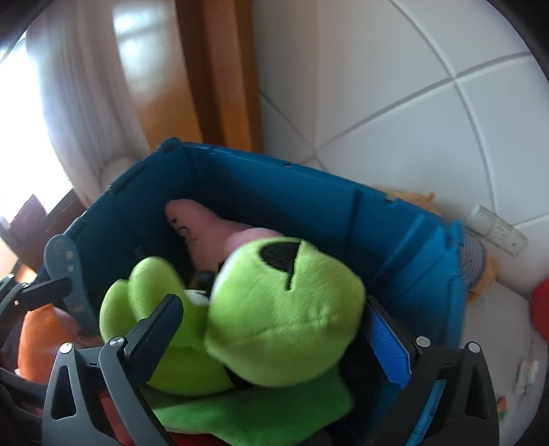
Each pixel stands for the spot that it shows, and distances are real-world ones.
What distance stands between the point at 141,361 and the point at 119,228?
25.0cm

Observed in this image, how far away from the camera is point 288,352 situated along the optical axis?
0.09m

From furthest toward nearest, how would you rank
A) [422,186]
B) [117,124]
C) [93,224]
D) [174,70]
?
[117,124] → [422,186] → [174,70] → [93,224]

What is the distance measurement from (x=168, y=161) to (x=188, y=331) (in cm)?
26.1

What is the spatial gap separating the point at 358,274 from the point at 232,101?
44.1 centimetres

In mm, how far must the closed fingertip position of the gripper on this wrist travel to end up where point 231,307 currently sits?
36

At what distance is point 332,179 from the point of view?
20.5 cm

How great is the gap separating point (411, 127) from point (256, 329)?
1.598ft

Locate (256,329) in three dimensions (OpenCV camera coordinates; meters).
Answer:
(-0.006, 0.044, 0.092)

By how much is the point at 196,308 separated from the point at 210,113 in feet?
1.64

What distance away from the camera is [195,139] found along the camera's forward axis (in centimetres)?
48.5

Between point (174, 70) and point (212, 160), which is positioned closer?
point (212, 160)

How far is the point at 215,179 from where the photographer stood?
0.994 feet

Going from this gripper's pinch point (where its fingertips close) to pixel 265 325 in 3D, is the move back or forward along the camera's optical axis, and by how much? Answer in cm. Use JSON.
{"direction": "back", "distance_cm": 3.8}

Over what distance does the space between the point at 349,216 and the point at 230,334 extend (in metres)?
0.18

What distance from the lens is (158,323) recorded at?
77 millimetres

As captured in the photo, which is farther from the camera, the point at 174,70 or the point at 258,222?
the point at 174,70

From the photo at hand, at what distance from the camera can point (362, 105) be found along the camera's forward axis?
37.0 cm

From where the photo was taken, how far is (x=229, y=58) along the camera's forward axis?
325 millimetres

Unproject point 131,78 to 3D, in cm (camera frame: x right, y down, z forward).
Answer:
(-42.1, -47.5, 40.1)

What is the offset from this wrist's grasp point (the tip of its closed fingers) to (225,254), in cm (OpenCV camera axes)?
(-5.0, -1.5, 10.1)

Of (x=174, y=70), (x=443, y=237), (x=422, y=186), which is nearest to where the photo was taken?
(x=443, y=237)

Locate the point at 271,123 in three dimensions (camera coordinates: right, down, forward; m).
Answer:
(0.005, -0.303, 0.520)

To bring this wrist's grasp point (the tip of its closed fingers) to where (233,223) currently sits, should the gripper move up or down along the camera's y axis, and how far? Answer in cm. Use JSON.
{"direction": "up", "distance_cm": 5.0}

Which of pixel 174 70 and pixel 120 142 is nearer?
pixel 174 70

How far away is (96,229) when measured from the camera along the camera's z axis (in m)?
0.21

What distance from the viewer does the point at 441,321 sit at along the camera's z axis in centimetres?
12.7
